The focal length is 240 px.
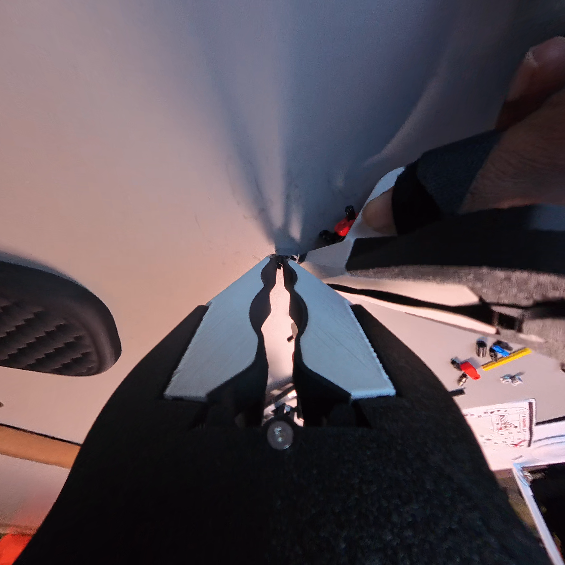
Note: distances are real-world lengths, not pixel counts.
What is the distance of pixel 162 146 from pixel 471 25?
0.141 m

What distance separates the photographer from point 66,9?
0.093 meters

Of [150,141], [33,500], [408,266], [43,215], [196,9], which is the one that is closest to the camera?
[408,266]

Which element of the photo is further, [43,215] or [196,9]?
[43,215]

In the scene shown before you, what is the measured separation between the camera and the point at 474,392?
25.8 centimetres

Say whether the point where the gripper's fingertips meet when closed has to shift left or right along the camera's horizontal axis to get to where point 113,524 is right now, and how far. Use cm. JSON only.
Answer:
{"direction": "left", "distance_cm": 2.9}

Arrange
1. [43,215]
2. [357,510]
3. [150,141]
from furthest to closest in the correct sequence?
[43,215] → [150,141] → [357,510]

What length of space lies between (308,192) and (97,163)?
4.56 inches

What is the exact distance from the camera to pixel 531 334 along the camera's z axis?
7.2 centimetres

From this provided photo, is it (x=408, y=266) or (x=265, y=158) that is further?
(x=265, y=158)

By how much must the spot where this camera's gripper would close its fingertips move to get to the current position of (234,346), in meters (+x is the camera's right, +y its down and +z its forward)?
(-0.016, 0.035, -0.075)

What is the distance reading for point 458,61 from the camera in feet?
0.322

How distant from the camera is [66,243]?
0.160 meters

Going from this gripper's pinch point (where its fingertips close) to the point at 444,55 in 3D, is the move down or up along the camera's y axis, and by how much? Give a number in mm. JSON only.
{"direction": "up", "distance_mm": 79}

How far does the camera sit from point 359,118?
112 millimetres

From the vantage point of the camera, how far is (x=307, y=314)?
92 millimetres

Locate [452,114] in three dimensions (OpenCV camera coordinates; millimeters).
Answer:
(78, -77, 109)

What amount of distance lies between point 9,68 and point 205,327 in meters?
0.146

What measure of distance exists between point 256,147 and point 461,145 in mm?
89

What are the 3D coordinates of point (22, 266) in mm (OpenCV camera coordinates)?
(-189, -11, 172)

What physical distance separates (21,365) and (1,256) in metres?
0.118

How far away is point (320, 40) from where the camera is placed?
96 mm

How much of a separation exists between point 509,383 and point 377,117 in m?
0.296

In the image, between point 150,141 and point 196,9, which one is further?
point 150,141

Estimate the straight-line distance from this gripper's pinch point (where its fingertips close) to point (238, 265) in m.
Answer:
0.035

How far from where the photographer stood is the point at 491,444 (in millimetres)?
329

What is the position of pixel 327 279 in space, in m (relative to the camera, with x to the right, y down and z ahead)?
(0.023, -0.001, 0.124)
